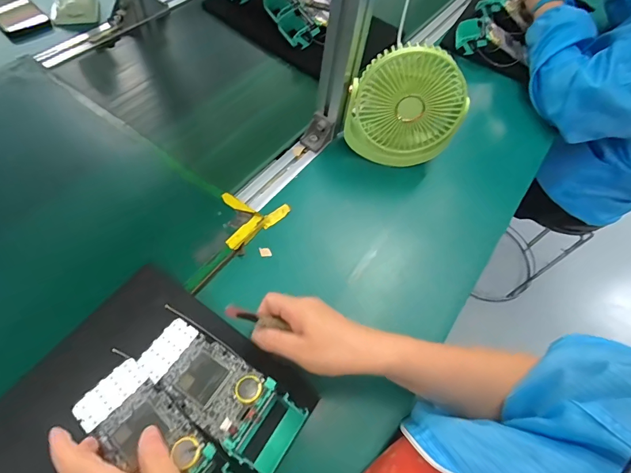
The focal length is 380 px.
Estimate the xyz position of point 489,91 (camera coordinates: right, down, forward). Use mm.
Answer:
(351, -293, 758)

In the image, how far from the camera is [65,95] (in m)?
0.597

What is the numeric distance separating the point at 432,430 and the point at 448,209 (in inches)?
15.95

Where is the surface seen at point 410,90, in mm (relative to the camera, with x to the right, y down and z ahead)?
(128, -197, 506)

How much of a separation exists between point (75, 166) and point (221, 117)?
0.862ft

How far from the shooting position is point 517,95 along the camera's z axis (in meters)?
0.721

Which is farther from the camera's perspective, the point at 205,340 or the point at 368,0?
the point at 368,0

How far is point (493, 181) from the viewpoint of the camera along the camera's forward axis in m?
0.677

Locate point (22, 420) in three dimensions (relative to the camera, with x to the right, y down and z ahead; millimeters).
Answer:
(-268, 169, 344)

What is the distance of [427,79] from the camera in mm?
491

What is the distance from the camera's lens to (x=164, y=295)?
418 mm

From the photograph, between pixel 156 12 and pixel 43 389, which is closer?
pixel 43 389

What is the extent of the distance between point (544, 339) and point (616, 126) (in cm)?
116.8

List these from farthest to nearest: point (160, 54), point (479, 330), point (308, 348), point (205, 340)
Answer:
point (479, 330) → point (160, 54) → point (205, 340) → point (308, 348)

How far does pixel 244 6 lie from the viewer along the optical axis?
2.513ft

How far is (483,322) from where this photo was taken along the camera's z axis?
5.008ft

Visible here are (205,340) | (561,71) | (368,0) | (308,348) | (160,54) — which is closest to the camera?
(308,348)

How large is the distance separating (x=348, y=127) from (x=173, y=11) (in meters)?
0.488

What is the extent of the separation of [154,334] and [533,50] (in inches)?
31.69

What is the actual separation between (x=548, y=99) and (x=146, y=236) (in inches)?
30.32

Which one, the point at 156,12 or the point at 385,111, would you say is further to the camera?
the point at 156,12

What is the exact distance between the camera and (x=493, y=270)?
1578 mm

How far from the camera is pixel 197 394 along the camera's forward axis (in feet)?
1.170
